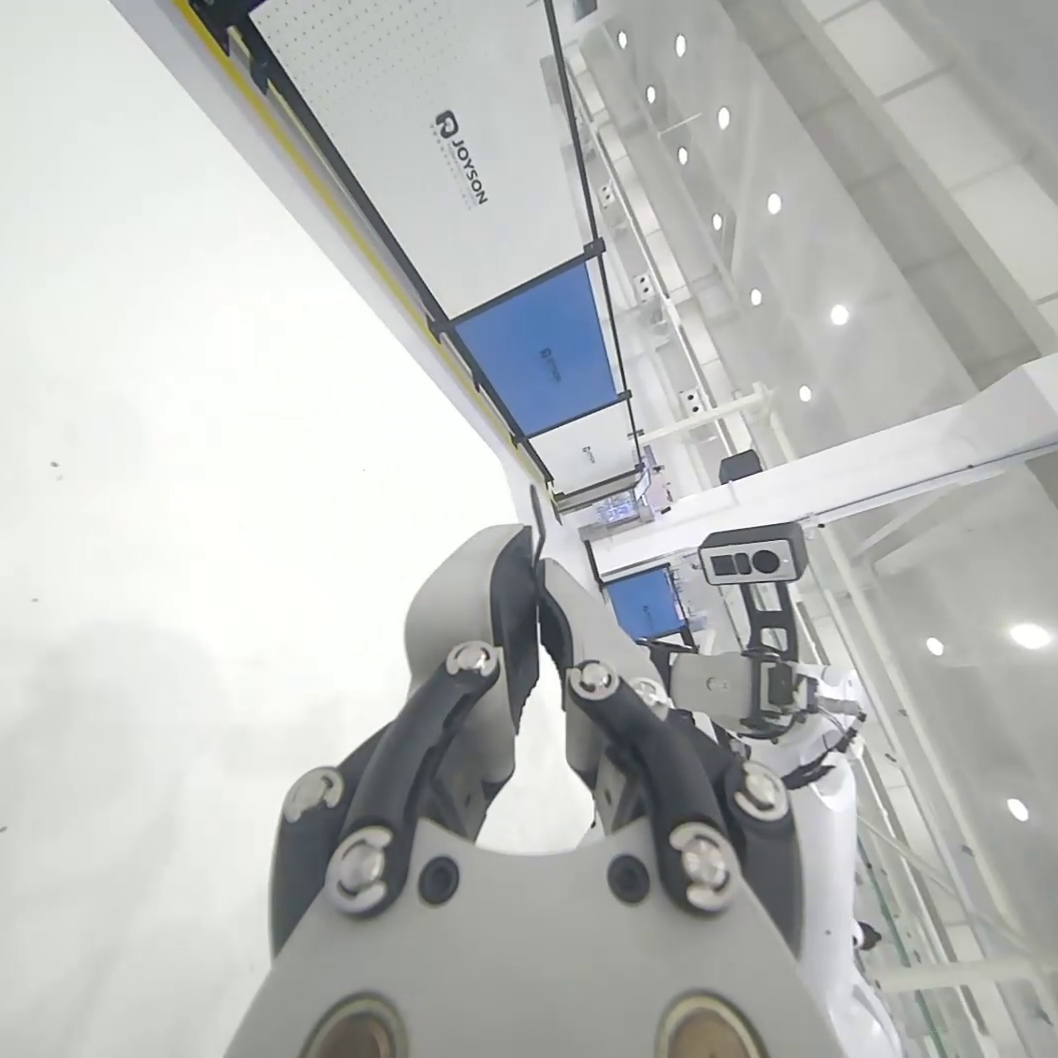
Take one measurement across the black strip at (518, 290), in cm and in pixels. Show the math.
True size ~ 81.1 cm
Endpoints: (450, 328), (603, 244)
Size in pixels = sqrt((603 - 450)**2 + (328 - 244)**2) = 175 px
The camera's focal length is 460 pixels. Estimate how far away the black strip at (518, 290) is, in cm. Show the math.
Depth = focal length * true size / size in pixels = 460 * 81.1 / 175 = 213.2 cm
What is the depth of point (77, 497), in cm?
16.3
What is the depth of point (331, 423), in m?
0.338
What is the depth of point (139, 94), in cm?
23.7
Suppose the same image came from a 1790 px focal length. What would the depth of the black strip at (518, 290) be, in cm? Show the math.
Depth = focal length * true size / size in pixels = 1790 * 81.1 / 175 = 829.5 cm
